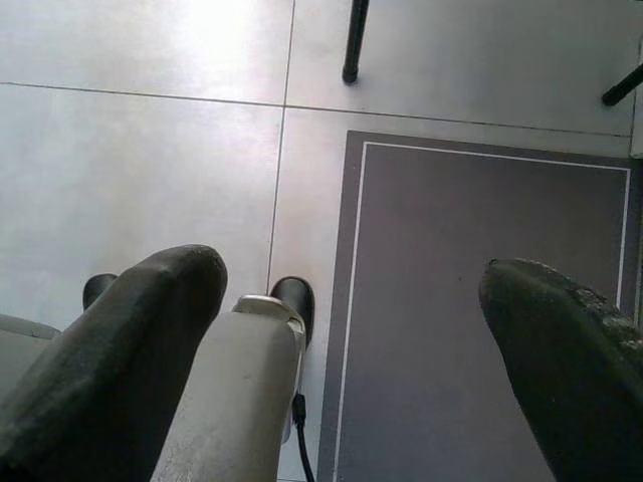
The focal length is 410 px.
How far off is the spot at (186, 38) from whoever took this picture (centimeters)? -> 63.1 cm.
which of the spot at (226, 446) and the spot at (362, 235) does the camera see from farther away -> The spot at (362, 235).
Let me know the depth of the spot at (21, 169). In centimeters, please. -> 62.8 cm.
